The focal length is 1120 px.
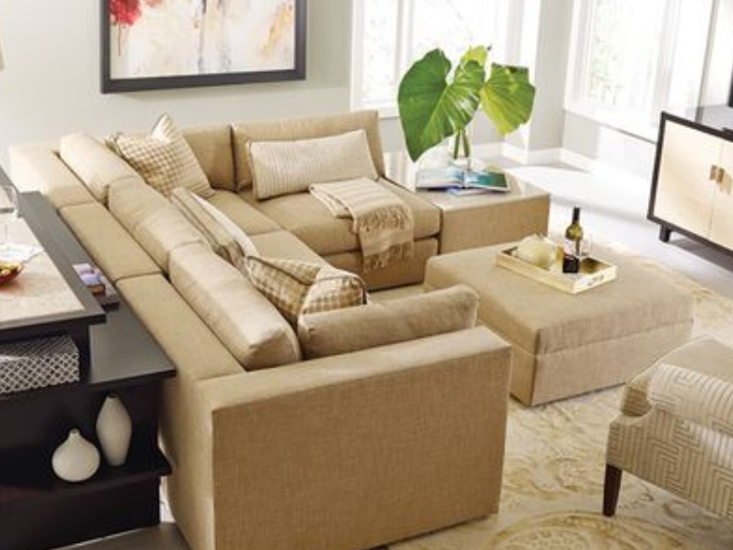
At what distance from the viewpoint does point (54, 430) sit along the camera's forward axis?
132 inches

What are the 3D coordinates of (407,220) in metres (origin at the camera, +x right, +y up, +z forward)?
(0.20, 0.26, 5.40)

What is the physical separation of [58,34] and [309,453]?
152 inches

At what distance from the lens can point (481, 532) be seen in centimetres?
370

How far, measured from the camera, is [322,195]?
550 centimetres

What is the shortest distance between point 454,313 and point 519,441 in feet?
3.06

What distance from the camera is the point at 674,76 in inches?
274

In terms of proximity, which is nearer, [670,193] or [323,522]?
[323,522]

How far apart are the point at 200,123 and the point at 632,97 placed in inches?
111

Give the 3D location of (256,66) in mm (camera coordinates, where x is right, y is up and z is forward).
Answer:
(-679, 1279, 6852)

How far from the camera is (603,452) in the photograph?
167 inches

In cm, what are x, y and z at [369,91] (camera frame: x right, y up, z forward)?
(2, 123, 752)

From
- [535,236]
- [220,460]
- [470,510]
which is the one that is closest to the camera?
[220,460]

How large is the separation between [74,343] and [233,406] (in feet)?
1.72

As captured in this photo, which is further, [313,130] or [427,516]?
[313,130]

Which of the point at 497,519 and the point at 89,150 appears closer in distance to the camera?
the point at 497,519

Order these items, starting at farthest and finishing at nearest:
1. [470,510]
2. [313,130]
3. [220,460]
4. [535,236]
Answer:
[313,130] > [535,236] > [470,510] > [220,460]

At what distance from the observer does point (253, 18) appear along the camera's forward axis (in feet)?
22.1

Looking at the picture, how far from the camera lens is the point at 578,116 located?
778cm

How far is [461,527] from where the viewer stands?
3.71 meters

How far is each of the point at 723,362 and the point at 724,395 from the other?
49cm

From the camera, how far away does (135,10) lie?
6.37m

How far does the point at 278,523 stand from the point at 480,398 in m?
0.73
